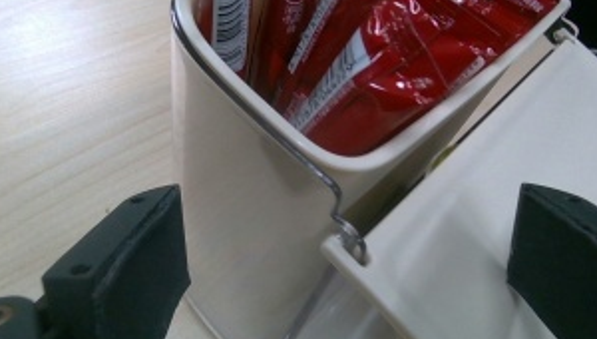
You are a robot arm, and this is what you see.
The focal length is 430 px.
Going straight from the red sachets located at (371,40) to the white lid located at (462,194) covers 4.7 centimetres.
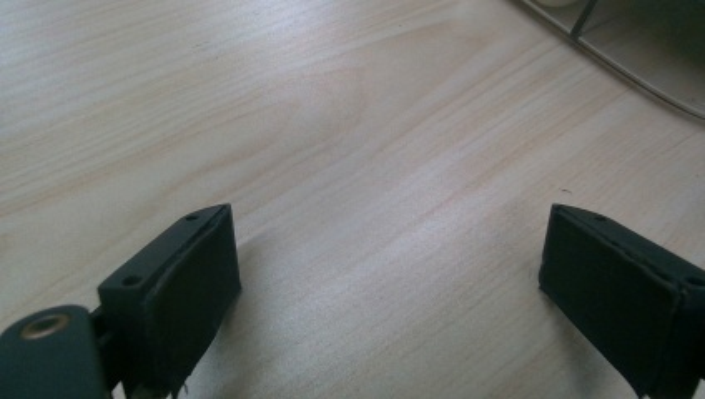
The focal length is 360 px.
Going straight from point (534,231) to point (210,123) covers 11.2 centimetres.
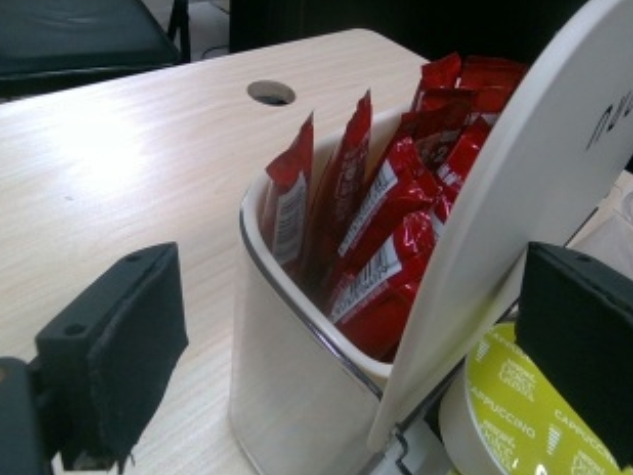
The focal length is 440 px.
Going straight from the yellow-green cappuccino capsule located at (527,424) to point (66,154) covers 33.5 centimetres.
